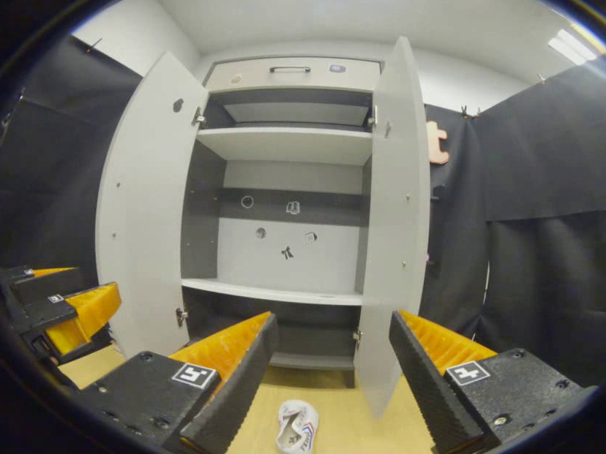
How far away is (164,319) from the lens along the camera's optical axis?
437mm

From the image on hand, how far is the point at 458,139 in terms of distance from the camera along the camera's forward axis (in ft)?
3.283

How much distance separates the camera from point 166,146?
1.412 ft

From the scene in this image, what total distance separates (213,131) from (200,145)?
7.1 cm

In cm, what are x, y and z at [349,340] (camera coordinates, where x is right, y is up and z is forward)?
(13.2, -39.0, 62.2)

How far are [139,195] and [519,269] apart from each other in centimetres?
135.5

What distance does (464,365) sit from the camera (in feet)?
0.202

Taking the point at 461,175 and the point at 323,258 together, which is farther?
the point at 461,175

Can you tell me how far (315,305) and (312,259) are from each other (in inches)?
7.12

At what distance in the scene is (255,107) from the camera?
2.228 feet

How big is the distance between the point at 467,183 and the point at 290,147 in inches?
36.81

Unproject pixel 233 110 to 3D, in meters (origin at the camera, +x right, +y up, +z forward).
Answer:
(-0.251, 0.454, 0.697)

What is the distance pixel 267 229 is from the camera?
31.36 inches

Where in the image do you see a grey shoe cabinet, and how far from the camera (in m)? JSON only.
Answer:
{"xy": [289, 142], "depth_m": 0.624}

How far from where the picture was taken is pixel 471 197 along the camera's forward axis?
959 mm

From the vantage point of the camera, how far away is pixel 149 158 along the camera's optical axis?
38.2 centimetres

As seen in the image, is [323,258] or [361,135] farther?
[323,258]
